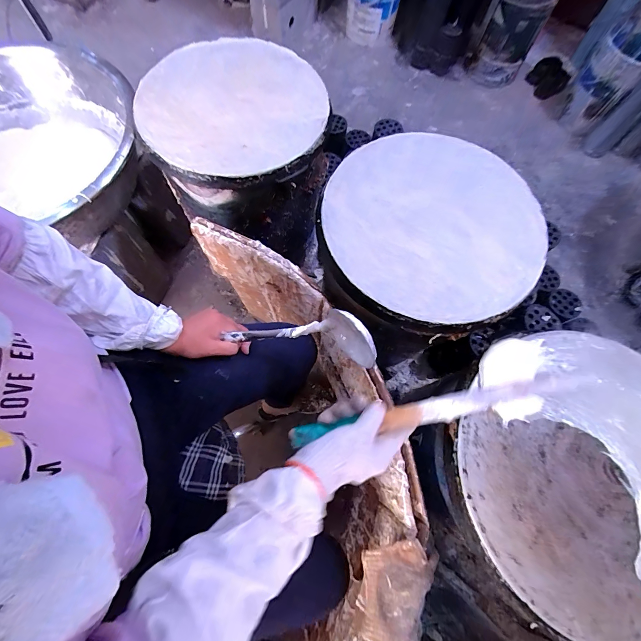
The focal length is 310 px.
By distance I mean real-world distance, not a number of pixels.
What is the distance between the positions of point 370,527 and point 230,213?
0.75 metres

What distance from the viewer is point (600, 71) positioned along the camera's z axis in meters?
1.88

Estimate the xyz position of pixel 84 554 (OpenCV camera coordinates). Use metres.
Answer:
(-0.127, 0.126, 0.168)

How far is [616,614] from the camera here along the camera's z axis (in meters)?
0.36

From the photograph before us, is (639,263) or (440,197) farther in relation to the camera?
(639,263)

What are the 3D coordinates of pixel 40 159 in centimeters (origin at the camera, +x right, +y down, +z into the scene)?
(-88.7, -51.0, 98.8)

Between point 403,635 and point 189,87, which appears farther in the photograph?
point 189,87

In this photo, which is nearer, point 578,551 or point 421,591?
point 578,551

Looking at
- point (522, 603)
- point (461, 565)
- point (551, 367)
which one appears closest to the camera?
point (522, 603)

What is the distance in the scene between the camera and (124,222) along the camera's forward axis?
2.913ft

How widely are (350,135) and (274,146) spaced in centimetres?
76.0

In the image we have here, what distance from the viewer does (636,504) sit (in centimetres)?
39.8

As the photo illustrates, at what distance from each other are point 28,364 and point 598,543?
620 mm

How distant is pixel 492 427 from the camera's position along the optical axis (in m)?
0.42

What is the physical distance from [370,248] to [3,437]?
45.6cm

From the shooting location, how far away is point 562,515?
389 mm

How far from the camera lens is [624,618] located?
1.184ft

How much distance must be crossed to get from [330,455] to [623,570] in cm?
38.6

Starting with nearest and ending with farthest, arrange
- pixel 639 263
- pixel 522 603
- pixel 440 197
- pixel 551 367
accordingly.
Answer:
pixel 522 603 < pixel 551 367 < pixel 440 197 < pixel 639 263

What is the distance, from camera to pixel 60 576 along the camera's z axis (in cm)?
15.6

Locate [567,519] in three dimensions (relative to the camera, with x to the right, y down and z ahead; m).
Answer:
(0.307, 0.247, 0.388)

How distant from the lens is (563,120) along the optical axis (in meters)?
1.98

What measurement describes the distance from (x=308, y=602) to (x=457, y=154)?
2.719 ft
